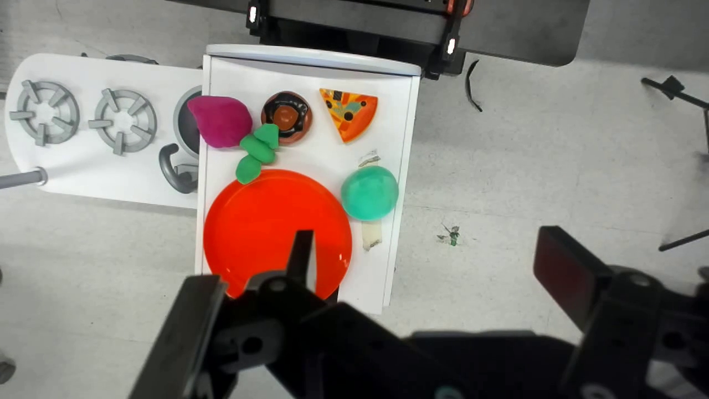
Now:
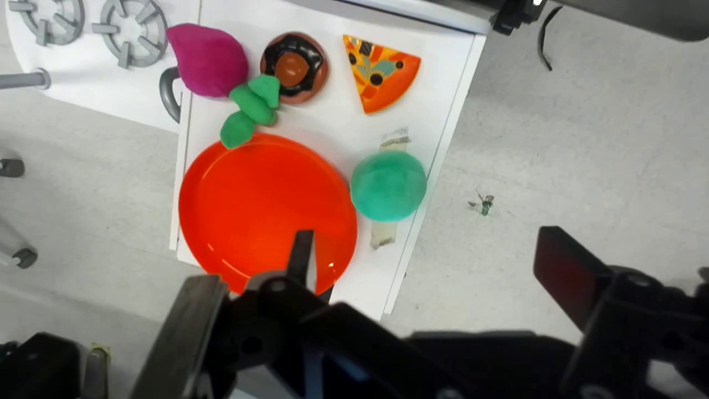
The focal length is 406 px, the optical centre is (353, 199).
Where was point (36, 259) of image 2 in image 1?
[14, 371]
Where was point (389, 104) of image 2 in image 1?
[360, 133]
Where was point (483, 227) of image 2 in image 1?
[455, 257]
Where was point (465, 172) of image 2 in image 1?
[429, 208]
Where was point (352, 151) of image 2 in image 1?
[337, 174]
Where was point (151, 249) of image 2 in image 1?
[138, 336]
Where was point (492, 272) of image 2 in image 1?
[471, 297]
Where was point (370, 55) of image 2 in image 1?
[341, 100]
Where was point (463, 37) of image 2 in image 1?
[404, 79]
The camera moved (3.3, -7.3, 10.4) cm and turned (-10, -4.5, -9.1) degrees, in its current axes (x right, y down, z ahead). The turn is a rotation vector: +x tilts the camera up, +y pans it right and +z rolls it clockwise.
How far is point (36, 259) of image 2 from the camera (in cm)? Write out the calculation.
Same point in image 1: (14, 371)
Lens distortion: small
With the camera's turn undone = (14, 371) rotated by (10, 4.5, 9.1) degrees = (63, 239)
Parallax in x = 63 - 36 = 27 px
Pixels from centre = 63 - 353 = -290 px
Depth = (focal length * move right - pixels from centre * move ahead) / parallax = (406 * 3.3 - (-290) * 10.4) / 27 = (1339.8 - (-3016)) / 27 = 4355.8 / 27 = 161.3 cm
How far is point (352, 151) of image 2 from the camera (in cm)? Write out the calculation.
Same point in image 1: (337, 174)
Lens distortion: small
With the camera's turn undone = (337, 174) rotated by (10, 4.5, 9.1) degrees = (379, 102)
Parallax in y = 102 - 151 = -49 px
Pixels from centre = 102 - 199 = -97 px
Depth = (focal length * move down - pixels from centre * move ahead) / parallax = (406 * (-7.3) - (-97) * 10.4) / (-49) = (-2963.8 - (-1008.8)) / (-49) = -1955 / (-49) = 39.9 cm
